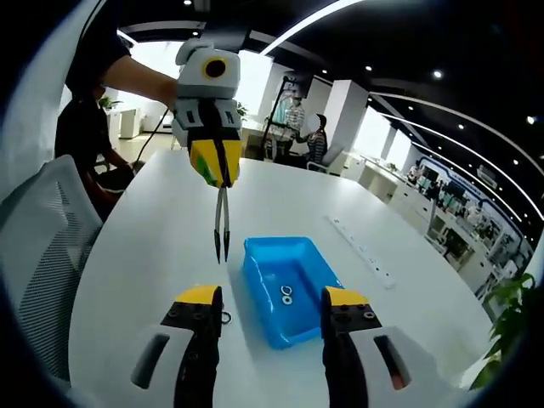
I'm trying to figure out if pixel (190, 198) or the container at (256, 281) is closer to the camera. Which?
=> The container at (256, 281).
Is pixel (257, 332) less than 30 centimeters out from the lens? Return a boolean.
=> True
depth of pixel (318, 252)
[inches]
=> 11.4 inches.
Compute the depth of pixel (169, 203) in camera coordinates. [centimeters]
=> 36.4 centimeters.
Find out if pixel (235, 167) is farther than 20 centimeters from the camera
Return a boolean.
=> False
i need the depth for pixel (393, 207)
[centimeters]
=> 222.2 centimeters.
